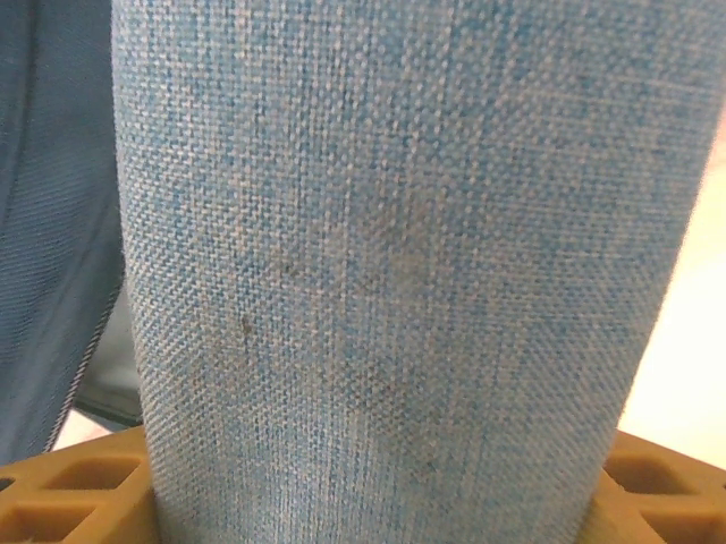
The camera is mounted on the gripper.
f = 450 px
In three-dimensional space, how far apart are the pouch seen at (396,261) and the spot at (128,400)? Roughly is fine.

approx. 69 cm

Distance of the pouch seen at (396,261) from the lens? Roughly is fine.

approx. 5 cm

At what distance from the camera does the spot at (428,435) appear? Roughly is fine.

approx. 5 cm

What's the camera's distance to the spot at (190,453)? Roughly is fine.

approx. 6 cm

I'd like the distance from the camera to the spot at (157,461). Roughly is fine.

approx. 6 cm

